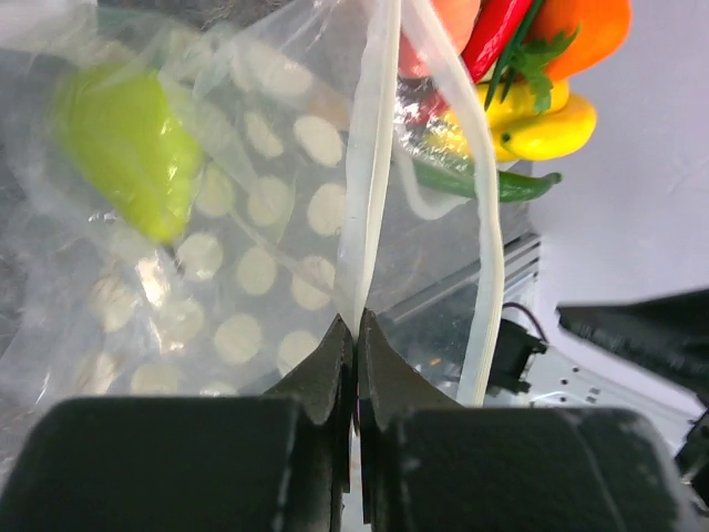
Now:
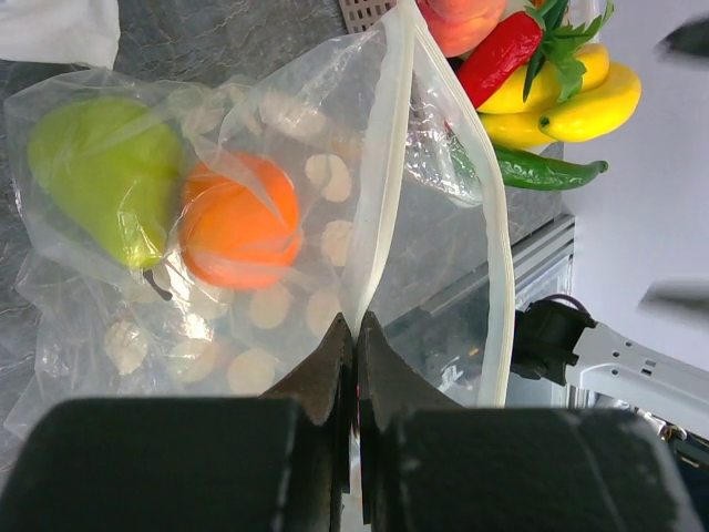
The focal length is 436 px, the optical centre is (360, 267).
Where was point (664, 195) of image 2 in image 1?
[623, 220]
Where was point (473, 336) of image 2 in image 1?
[434, 346]
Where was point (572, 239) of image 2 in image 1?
[537, 258]
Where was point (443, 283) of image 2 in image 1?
[408, 291]
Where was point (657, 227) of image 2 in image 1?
[616, 250]
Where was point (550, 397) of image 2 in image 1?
hidden
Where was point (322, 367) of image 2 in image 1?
on the gripper
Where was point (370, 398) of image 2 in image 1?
on the gripper
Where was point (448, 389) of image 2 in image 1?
hidden
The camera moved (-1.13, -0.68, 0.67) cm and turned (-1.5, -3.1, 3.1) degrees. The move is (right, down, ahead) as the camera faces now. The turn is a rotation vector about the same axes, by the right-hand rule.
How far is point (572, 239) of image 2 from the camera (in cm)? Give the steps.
In image 1: (537, 258)
Lens distortion: small
Without the rotation = (537, 258) rotated by (1.5, 3.1, -3.1) degrees = (564, 236)
Disparity in x = 564 − 572 = -8 px, too small to triangulate
Estimated depth ≈ 75.5 cm
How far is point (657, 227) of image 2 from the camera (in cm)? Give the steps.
In image 1: (616, 250)
Lens distortion: small
Without the rotation = (616, 250) rotated by (1.5, 3.1, -3.1) degrees = (648, 223)
Disparity in x = 648 − 657 = -9 px, too small to triangulate
Estimated depth ≈ 65.0 cm
